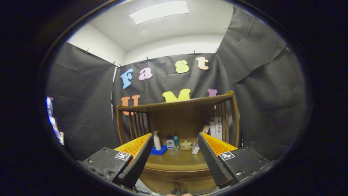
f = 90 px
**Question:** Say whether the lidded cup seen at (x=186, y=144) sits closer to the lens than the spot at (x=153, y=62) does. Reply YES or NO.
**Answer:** YES

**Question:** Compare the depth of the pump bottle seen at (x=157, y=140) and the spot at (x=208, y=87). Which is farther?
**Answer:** The spot at (x=208, y=87)

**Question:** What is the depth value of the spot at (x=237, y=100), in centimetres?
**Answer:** ~82.5 cm

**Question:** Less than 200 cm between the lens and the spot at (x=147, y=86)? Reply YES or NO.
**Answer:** YES

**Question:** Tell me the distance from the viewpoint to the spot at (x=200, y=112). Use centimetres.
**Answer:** ~63.8 cm

